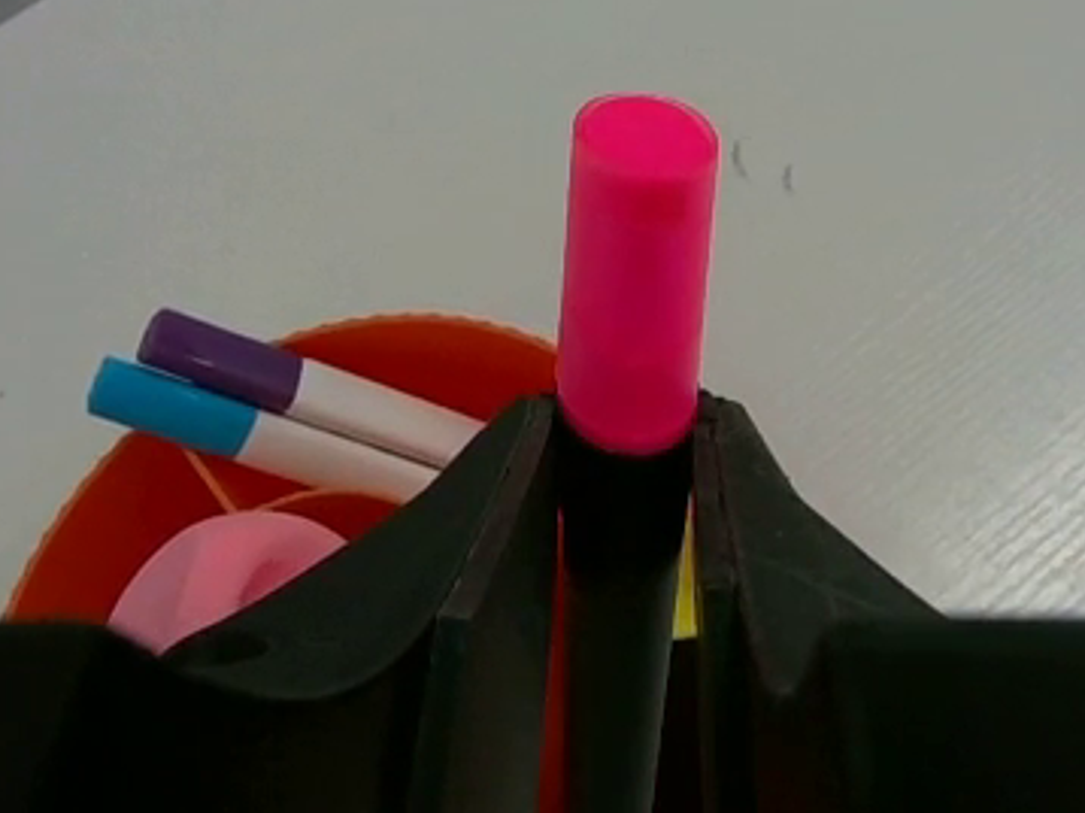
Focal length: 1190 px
- To pick up the pink cap located at (644, 150), how wide is it across? In inches, please.
- The width of the pink cap located at (644, 150) is 0.5 inches.
- Say the depth of the pink cap located at (644, 150). In inches, please.
- Seen from the camera, the pink cap located at (644, 150) lies at a depth of 4.5 inches.
